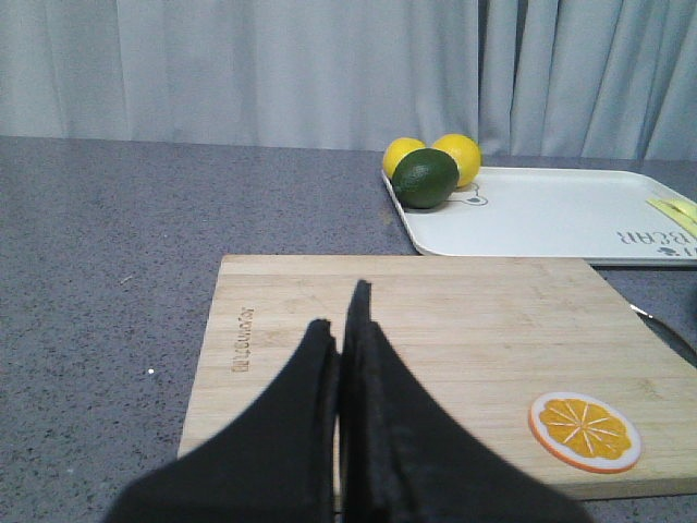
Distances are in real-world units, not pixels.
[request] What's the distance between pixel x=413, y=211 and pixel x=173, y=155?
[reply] 36 centimeters
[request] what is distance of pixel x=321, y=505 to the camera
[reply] 6 centimeters
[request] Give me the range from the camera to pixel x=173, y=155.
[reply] 76 centimeters
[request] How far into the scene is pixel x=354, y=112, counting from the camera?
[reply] 81 centimeters
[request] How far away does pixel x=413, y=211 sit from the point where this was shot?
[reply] 62 centimeters
